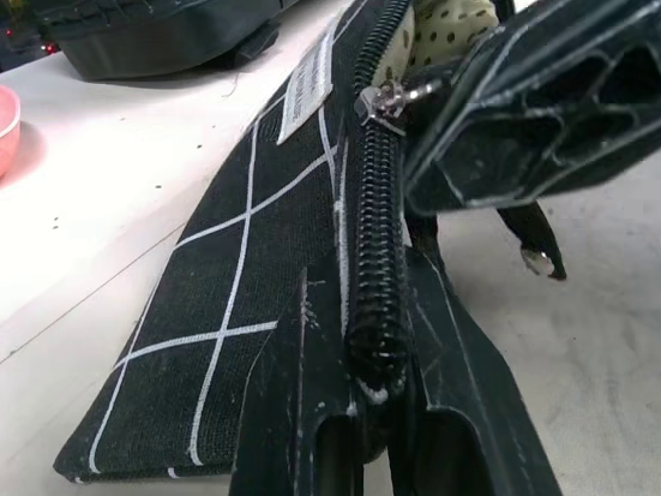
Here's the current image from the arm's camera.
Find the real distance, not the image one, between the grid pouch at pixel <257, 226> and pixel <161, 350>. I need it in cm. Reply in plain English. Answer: 4.4 centimetres
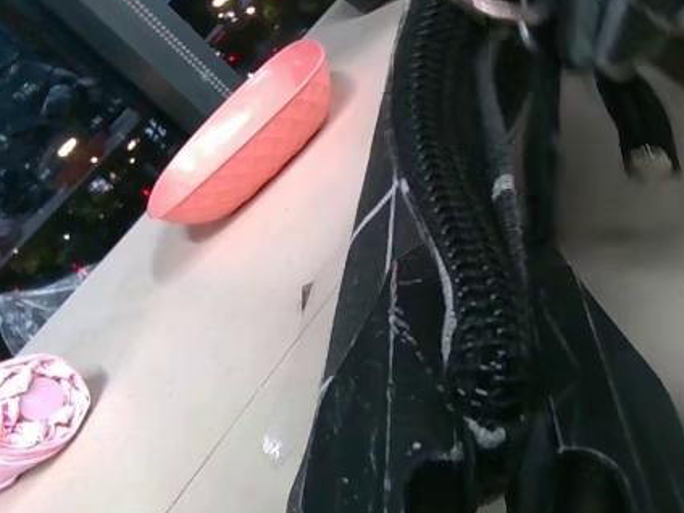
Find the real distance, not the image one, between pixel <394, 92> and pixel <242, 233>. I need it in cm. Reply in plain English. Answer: 29.4 centimetres
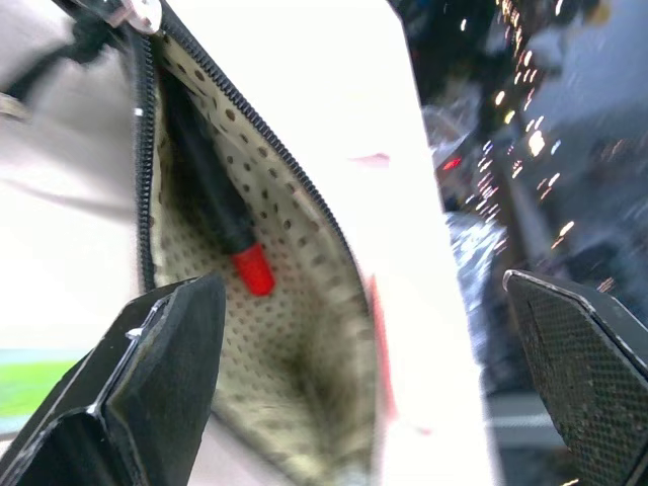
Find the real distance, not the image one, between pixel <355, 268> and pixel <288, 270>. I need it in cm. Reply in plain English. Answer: 3.8 centimetres
